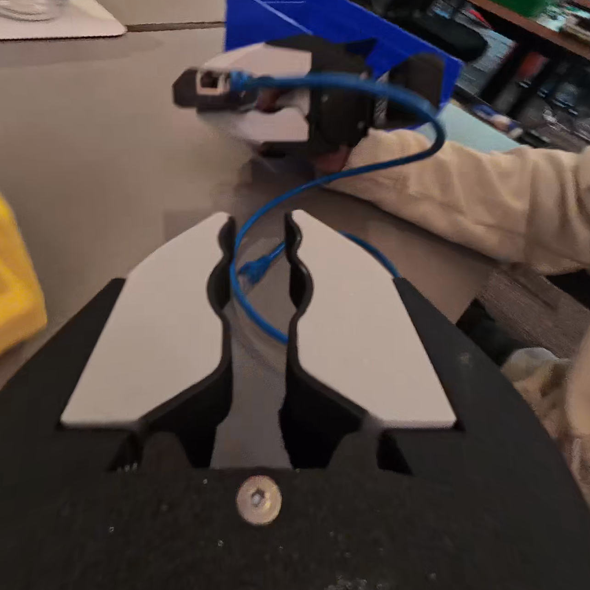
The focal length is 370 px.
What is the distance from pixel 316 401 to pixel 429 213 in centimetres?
36.3

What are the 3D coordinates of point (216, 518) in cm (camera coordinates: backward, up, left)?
(-5.1, -2.8, 1.1)

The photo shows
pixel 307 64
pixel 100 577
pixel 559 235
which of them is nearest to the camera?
pixel 100 577

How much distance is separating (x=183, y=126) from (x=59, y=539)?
416 mm

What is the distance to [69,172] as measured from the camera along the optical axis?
0.300 meters

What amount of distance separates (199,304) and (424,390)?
1.96 inches

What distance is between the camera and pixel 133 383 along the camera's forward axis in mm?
69

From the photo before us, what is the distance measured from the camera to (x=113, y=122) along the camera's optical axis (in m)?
0.354

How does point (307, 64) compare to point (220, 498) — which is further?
point (307, 64)

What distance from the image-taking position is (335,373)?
2.91 inches

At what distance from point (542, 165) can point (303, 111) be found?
25.7 centimetres

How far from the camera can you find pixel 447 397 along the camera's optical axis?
2.83 inches

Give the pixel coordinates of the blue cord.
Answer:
(386, 93)

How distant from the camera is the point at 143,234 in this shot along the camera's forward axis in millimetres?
290

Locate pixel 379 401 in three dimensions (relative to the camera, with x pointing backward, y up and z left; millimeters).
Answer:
(-70, -18, -14)

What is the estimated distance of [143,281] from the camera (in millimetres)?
90

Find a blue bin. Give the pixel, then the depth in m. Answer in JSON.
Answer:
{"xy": [324, 17], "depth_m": 0.568}

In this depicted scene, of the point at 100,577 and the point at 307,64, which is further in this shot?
the point at 307,64

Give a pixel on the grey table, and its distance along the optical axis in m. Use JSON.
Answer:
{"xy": [62, 146], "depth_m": 0.313}

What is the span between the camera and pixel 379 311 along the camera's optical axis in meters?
0.087
